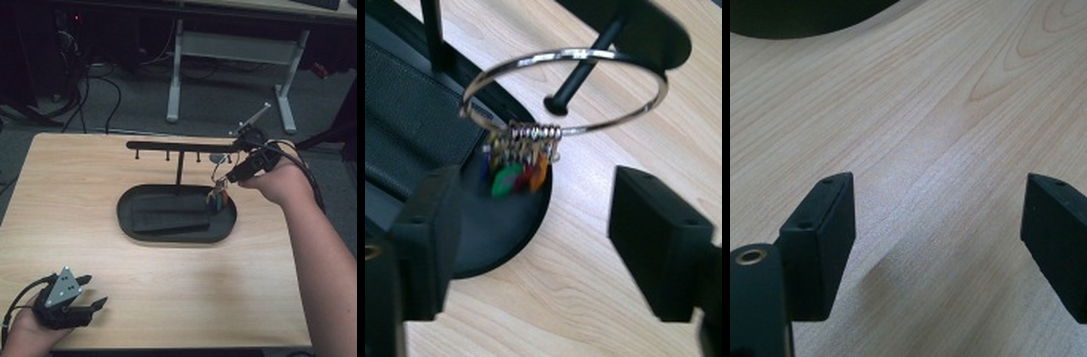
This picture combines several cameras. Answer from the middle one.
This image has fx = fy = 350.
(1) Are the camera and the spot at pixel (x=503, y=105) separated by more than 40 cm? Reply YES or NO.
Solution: NO.
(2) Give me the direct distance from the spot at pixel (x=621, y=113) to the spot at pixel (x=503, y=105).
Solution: The distance is about 10.8 cm.
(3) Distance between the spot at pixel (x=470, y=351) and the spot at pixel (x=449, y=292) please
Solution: Around 4.8 cm, point to point.
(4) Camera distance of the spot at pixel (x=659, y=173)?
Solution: Roughly 32.2 cm.
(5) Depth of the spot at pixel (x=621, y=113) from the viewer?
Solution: Approximately 32.1 cm.
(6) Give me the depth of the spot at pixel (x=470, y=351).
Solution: It's about 26.5 cm away.
